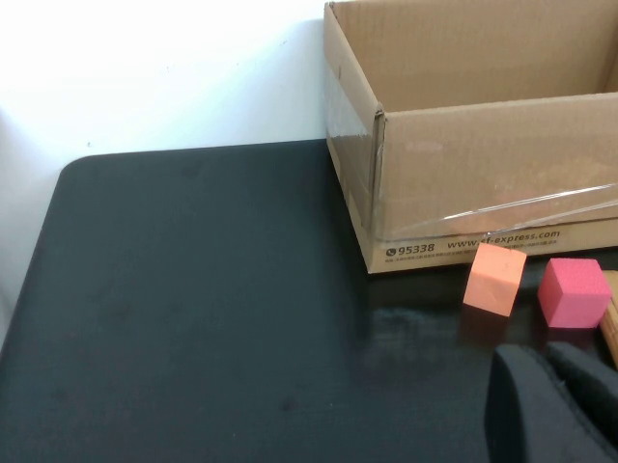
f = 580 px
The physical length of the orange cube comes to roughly 50 mm.
